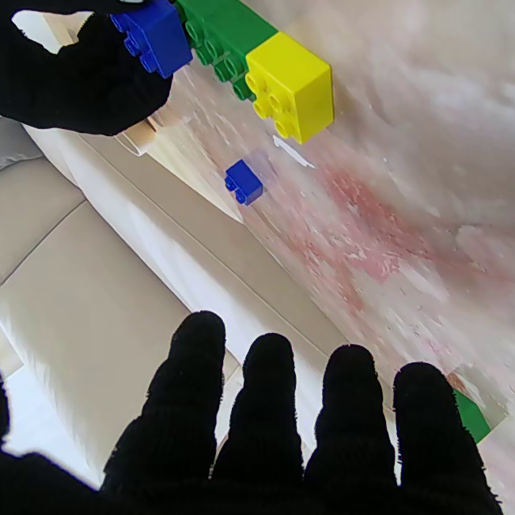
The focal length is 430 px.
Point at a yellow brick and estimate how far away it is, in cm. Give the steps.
Position in the image: (287, 72)
Edge pixels: (261, 44), (321, 129)
Size in the image = sqrt((321 - 261)**2 + (129 - 44)**2) = 104 px
Actual size ~ 4.3 cm
Depth = focal length * actual size / size in the image = 430 * 4.3 / 104 = 17.8 cm
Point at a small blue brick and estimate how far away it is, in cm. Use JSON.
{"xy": [150, 24], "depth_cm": 20.5}
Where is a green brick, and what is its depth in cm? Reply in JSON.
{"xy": [227, 30], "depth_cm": 18.7}
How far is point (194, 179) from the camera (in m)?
0.656
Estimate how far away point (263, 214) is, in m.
0.450
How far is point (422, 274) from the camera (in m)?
0.227
